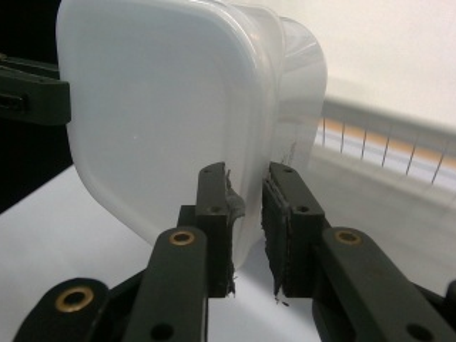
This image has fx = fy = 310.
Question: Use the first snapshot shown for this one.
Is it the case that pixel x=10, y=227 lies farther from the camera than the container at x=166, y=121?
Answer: Yes.

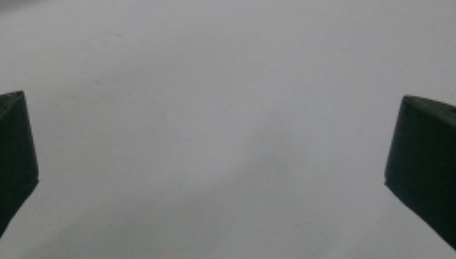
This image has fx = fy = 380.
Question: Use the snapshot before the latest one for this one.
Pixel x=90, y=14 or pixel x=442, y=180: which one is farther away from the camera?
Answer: Pixel x=442, y=180.

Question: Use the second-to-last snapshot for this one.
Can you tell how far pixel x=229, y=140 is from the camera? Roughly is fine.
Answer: 4 in.

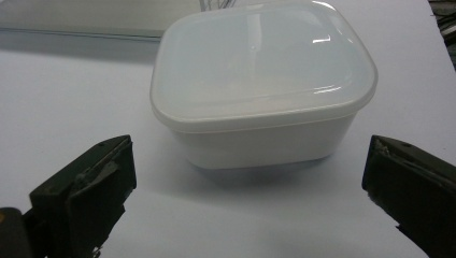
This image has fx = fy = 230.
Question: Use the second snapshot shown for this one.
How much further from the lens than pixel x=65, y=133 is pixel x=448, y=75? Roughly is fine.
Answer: 2 in.

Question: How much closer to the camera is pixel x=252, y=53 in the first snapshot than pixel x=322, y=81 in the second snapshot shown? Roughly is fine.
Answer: 3 in.

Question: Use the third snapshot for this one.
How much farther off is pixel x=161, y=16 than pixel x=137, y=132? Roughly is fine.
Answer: 3 in.

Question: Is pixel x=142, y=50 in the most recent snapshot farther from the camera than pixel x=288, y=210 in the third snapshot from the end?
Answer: Yes.

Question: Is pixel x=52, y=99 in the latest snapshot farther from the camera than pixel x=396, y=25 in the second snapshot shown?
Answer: Yes.

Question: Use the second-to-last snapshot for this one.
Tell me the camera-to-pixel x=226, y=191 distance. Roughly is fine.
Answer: 6 in.

